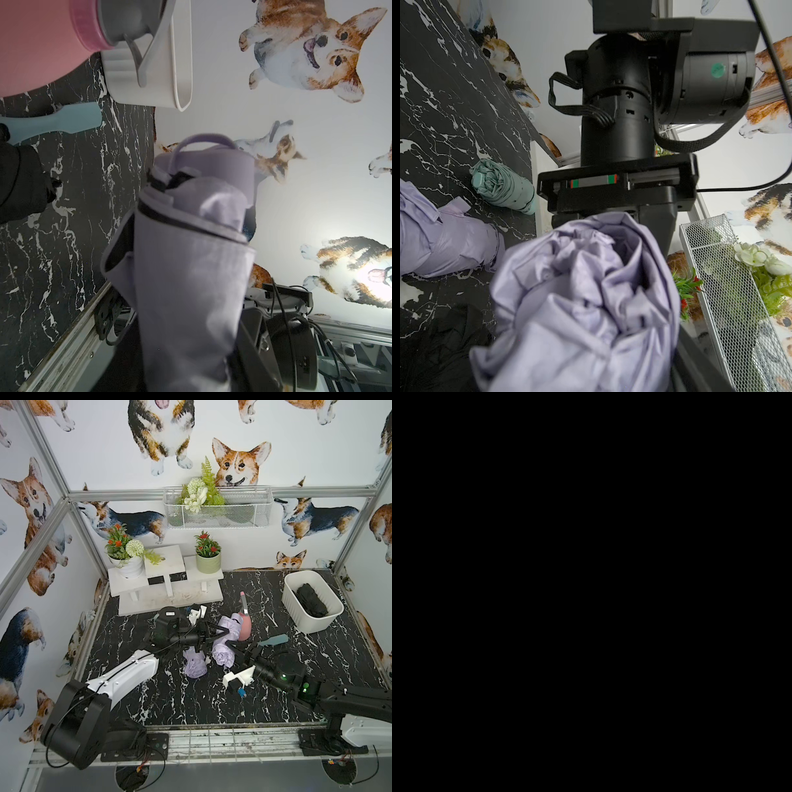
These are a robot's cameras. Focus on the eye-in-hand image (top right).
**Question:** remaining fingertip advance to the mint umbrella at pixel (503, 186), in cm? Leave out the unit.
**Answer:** 24

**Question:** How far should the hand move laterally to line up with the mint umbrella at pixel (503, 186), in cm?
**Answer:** 14 left

